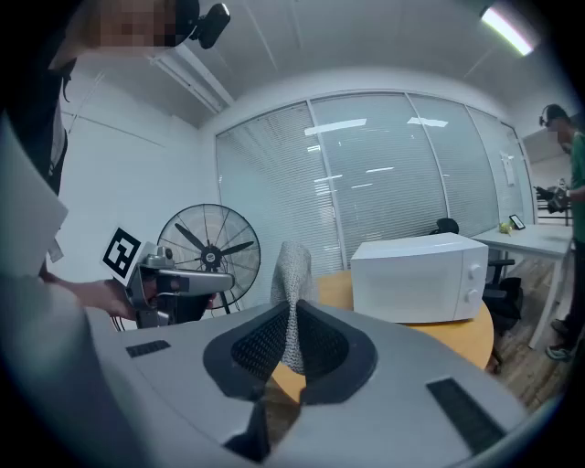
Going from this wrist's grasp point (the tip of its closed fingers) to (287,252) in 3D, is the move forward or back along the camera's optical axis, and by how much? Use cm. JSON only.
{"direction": "forward", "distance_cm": 2.3}

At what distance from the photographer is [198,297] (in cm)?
17.0

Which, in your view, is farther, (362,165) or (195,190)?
(195,190)

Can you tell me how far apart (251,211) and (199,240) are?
1.743 ft

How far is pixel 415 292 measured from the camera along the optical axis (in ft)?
1.025

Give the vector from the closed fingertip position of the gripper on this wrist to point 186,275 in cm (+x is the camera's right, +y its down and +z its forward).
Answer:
(-13.1, 0.2, 4.0)

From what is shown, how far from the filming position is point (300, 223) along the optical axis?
1149 millimetres

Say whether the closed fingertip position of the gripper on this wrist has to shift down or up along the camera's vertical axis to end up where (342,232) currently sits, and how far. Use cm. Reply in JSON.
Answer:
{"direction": "up", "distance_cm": 5.6}

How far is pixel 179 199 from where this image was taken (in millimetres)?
1036

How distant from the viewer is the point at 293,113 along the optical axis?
1087 mm

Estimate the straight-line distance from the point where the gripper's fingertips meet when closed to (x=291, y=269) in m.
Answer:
0.025

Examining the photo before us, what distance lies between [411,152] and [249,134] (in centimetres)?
155.0

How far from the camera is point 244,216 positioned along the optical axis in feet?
4.078

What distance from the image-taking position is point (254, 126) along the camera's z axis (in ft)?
3.844

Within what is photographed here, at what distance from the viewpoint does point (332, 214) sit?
3.582 feet

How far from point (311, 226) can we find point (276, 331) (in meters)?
1.071

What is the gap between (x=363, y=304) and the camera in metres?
0.412

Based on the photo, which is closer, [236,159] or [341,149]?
[341,149]

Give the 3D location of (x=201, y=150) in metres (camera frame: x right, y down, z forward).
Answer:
(-1.063, -0.956, 1.279)

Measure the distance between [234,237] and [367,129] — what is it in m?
1.455

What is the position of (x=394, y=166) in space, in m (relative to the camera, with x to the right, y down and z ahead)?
(0.851, -0.560, 0.946)

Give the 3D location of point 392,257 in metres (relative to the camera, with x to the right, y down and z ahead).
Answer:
(0.288, 0.071, 0.348)

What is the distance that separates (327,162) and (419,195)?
84.1 centimetres

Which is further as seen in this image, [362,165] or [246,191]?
[246,191]

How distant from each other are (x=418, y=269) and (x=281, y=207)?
1031 mm
